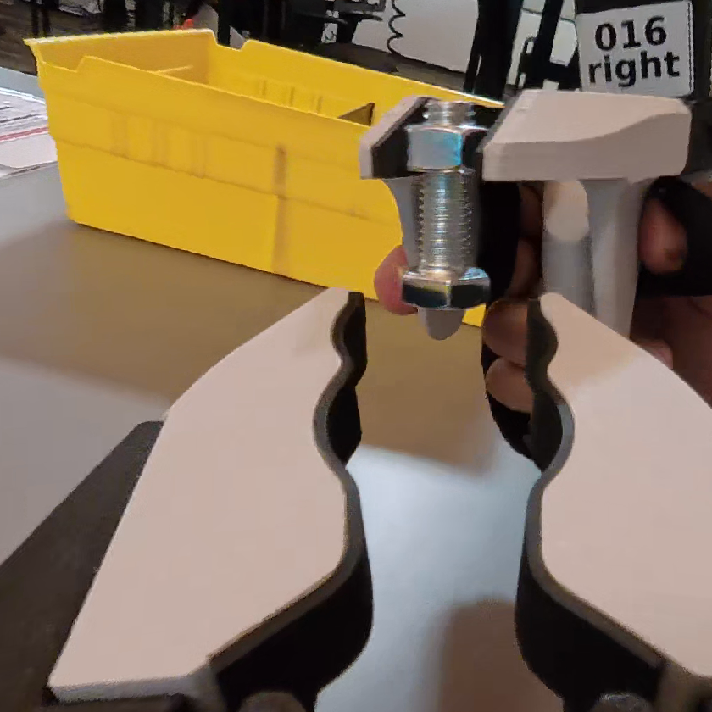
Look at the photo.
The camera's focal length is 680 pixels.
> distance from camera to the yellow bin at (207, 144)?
Somewhere near 39.1 centimeters.
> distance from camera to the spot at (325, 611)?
Somewhere near 7.1 centimeters.
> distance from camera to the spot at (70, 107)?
Somewhere near 40.2 centimeters.
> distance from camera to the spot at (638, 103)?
Somewhere near 12.8 centimeters.
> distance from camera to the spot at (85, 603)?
Somewhere near 7.5 centimeters.
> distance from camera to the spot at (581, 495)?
Somewhere near 7.8 centimeters.
